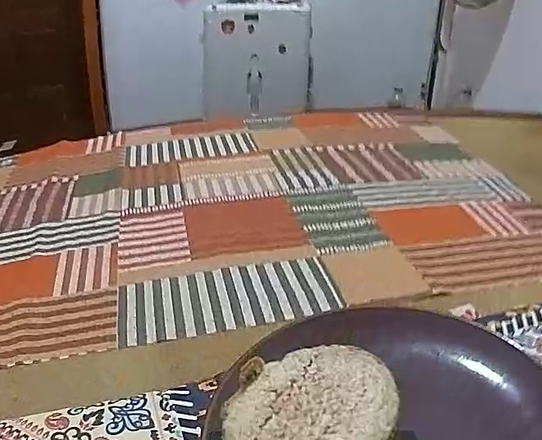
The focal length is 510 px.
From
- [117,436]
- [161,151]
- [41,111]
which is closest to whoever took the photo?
[117,436]

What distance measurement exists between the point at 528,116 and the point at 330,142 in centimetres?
80.5

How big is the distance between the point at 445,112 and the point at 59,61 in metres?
1.922

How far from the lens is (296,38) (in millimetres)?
1656

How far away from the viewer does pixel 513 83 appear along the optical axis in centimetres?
180.0

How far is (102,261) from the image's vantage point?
736mm

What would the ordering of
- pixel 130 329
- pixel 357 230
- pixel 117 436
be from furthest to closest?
pixel 357 230
pixel 130 329
pixel 117 436

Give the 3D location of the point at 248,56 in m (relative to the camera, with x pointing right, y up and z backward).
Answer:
(-0.085, 0.564, -1.672)

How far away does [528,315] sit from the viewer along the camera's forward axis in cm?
32.9

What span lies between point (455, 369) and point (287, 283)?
0.422 meters

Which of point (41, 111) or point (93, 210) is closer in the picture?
point (93, 210)

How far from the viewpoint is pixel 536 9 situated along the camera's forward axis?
1.588m

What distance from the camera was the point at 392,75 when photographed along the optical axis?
2209 millimetres

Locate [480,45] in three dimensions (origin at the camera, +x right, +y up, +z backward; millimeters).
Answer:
(853, 777, -1927)

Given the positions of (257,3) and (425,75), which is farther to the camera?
(425,75)

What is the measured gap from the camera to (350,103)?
2.234m

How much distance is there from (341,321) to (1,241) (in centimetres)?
73.3

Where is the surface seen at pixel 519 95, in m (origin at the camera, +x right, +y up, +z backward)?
(0.947, 0.527, -1.772)

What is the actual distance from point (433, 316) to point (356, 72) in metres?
2.033

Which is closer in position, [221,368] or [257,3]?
[221,368]

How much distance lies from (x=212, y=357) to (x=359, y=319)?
307 millimetres

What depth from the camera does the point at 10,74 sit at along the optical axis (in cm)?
232.0

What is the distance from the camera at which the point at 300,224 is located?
0.818m
